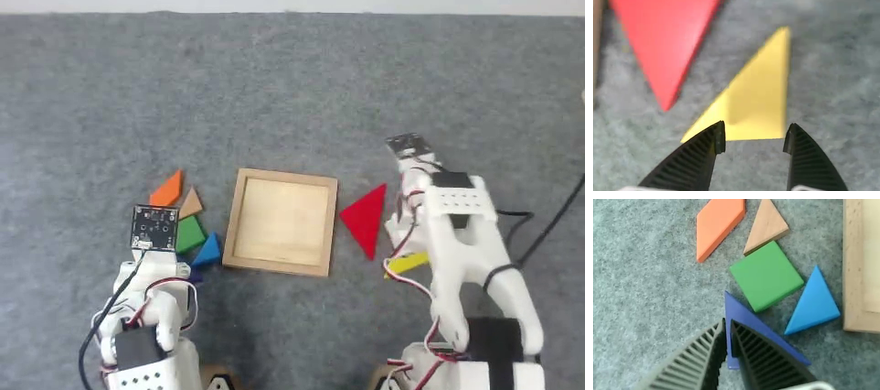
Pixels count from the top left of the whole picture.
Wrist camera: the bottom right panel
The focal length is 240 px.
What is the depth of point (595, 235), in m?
0.188
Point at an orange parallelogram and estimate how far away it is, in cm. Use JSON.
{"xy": [720, 214], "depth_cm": 17.2}
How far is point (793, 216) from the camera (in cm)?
16.9
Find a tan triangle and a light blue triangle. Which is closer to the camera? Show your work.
Tan triangle: at (765, 224), depth: about 16.2 cm
Light blue triangle: at (813, 305), depth: about 13.7 cm
Depths: 13.7 < 16.2
Closer to the camera: light blue triangle
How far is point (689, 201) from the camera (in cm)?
18.4
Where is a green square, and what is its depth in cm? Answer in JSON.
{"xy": [765, 275], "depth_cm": 14.9}
